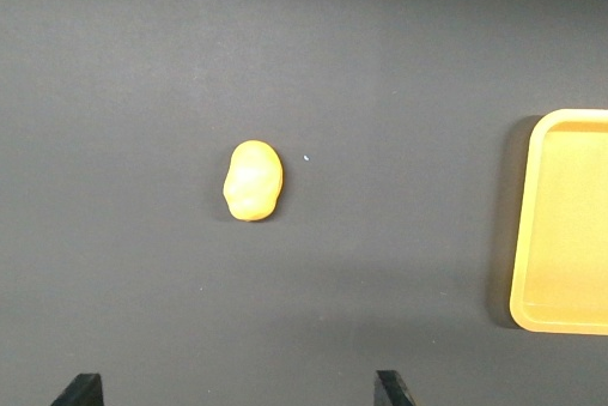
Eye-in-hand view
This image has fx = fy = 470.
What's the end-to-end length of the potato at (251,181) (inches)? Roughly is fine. About 4 inches.
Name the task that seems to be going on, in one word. Picking
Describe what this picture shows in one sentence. A small, rounded yellow object lies on a plain dark grey surface, with part of a yellow tray at the right and two dark gripper fingertips at the bottom edge.
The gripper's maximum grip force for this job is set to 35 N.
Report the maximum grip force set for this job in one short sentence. The maximum grip force is 35 N.
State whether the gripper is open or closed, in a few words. The gripper is open.
